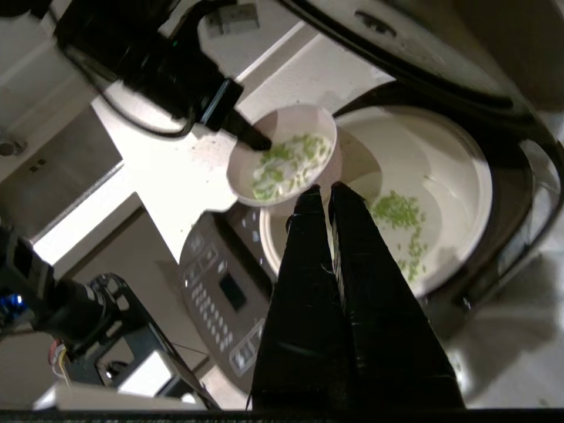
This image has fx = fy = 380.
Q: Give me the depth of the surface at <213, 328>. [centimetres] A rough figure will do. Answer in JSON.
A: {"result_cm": 36}
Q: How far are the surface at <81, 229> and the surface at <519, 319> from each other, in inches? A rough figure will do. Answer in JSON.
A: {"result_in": 34}
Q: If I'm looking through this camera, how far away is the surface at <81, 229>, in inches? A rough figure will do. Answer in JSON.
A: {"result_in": 34}
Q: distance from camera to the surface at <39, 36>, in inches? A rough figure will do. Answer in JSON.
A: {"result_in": 43}
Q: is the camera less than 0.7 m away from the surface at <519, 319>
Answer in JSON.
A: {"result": true}
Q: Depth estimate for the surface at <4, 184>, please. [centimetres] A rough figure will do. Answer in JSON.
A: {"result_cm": 118}
